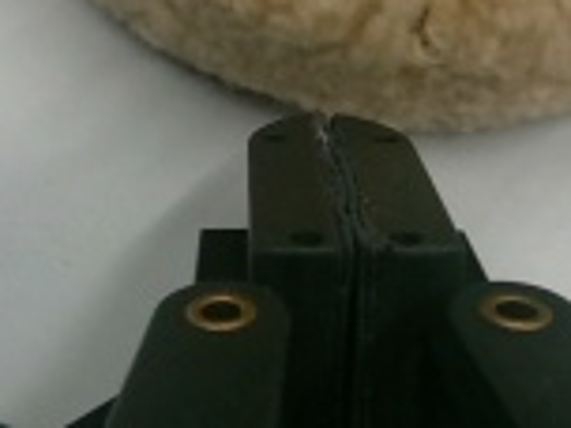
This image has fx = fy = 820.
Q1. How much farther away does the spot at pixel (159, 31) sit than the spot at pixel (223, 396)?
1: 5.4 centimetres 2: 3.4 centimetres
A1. 1

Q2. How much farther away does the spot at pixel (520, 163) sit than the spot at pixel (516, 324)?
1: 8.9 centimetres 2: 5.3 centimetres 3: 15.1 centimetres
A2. 2

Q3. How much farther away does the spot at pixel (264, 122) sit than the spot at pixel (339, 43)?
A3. 2.2 centimetres.

